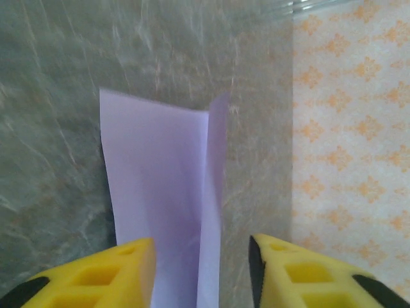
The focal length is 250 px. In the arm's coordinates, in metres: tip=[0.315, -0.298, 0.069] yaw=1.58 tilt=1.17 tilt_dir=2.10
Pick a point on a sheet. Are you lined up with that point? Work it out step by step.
Sheet: pixel (161, 193)
Where the gripper would land if lowered straight down: (100, 231)
Offset right in the image ≈ 0.043 m
Offset up in the image ≈ 0.013 m
Image right, in the arm's axes = (cos(yaw), sin(yaw)) = (cos(1.58), sin(1.58)) = (-0.009, 1.000)
Image up, in the arm's axes = (-sin(yaw), cos(yaw)) = (-1.000, -0.009)
Move = offset right · image right + offset up · image up = 0.043 · (-0.009, 1.000) + 0.013 · (-1.000, -0.009) = (-0.013, 0.043) m
New position = tip + move = (0.315, -0.298) + (-0.013, 0.043) = (0.302, -0.255) m
Distance to move = √((-0.013)² + 0.043²) = 0.045 m
Lined up (within 0.02 m)? 0.045 ≥ 0.02, so no
